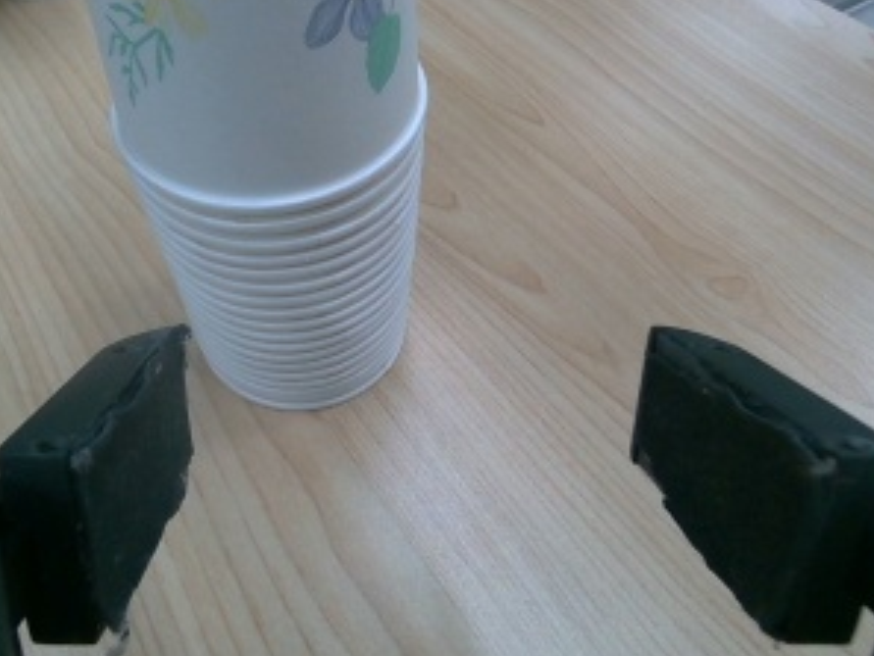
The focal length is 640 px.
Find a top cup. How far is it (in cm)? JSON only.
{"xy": [263, 69], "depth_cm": 10.8}
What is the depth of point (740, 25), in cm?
32.2
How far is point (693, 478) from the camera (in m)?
0.085
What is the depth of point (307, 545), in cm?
18.6
